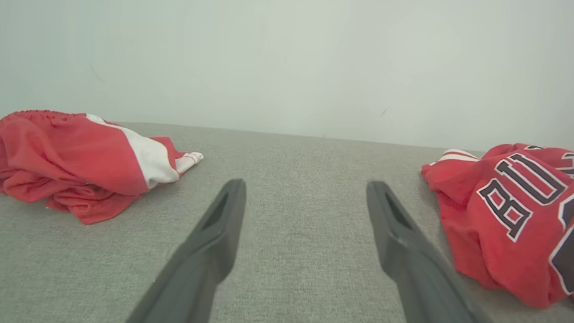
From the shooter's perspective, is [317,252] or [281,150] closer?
[317,252]

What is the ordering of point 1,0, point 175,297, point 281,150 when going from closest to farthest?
point 175,297 → point 281,150 → point 1,0

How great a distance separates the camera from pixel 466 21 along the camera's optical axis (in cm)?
57.7

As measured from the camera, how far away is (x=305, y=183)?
1.089 feet

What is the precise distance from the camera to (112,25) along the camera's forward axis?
1.836 ft

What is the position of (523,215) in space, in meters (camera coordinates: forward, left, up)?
(0.221, -0.183, -0.041)

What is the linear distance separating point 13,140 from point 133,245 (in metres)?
0.138

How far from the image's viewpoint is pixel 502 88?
24.97 inches

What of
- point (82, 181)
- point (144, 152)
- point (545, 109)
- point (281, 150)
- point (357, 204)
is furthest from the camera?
point (545, 109)

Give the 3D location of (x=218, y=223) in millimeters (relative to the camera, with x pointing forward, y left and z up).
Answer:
(87, 20, -18)

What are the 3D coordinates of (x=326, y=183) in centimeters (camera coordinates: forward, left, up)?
(33.6, -4.5, -2.5)

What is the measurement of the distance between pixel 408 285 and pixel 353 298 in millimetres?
157

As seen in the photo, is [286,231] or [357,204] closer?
[286,231]

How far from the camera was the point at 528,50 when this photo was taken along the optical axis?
0.603 m

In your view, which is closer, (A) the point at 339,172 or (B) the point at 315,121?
(A) the point at 339,172

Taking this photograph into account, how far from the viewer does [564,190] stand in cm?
21.2

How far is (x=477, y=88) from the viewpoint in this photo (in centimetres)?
63.3

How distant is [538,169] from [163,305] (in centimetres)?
29.7

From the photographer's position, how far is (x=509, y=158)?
263 millimetres

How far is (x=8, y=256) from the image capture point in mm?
223

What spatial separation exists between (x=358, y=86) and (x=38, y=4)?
61.0cm

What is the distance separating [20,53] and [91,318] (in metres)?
0.622

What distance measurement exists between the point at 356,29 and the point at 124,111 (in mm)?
490
